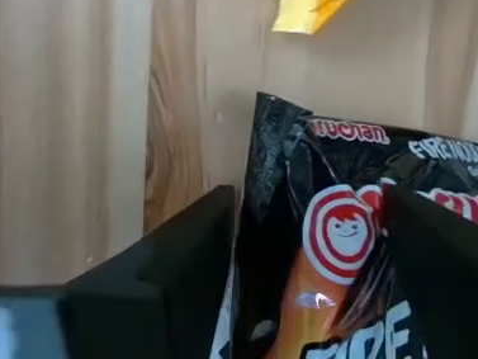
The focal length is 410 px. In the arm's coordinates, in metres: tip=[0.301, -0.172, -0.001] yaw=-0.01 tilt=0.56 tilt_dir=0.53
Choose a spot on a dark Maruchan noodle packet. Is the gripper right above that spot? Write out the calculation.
Dark Maruchan noodle packet: pixel (318, 307)
Where the gripper would land: (315, 205)
Gap right in the picture ≈ -0.011 m
Gap up in the picture ≈ -0.018 m
Picture right, in the arm's axes = (cos(yaw), sin(yaw)) = (cos(-0.01), sin(-0.01)) = (1.000, -0.010)
Picture up, in the arm's axes = (-sin(yaw), cos(yaw)) = (0.010, 1.000)
Move = gap right · picture right + gap up · picture up = -0.011 · (1.000, -0.010) + (-0.018) · (0.010, 1.000) = (-0.011, -0.018) m
Target = tip + move = (0.301, -0.172) + (-0.011, -0.018) = (0.290, -0.190) m
Length of the move = √((-0.011)² + (-0.018)²) = 0.021 m
Lined up (within 0.02 m)? 0.021 ≥ 0.02, so no
